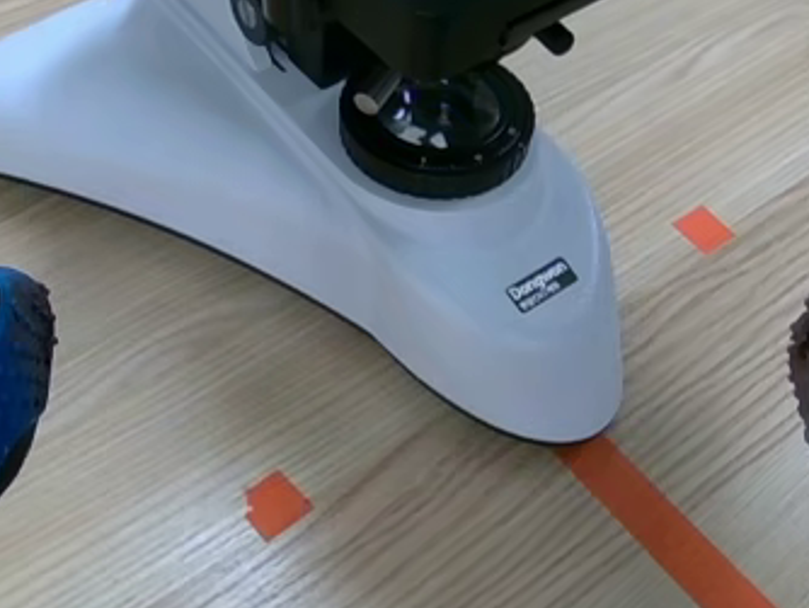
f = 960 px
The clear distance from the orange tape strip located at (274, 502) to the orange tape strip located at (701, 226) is 0.197 meters.
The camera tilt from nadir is 37°.
